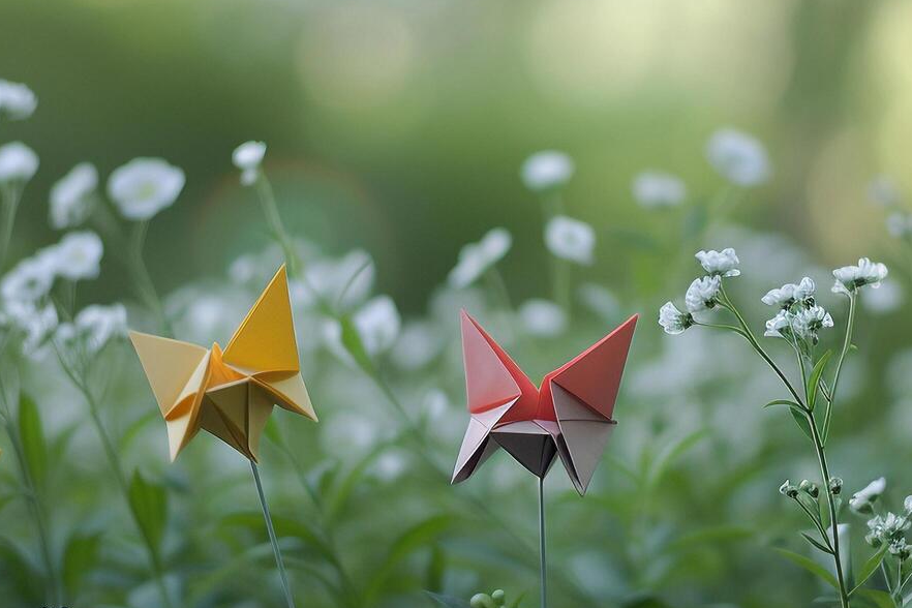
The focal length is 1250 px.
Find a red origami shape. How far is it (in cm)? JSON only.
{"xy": [541, 407], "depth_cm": 35.7}
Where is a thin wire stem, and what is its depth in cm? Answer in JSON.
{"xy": [282, 572], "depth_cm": 35.3}
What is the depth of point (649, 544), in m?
0.495
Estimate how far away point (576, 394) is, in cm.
35.7
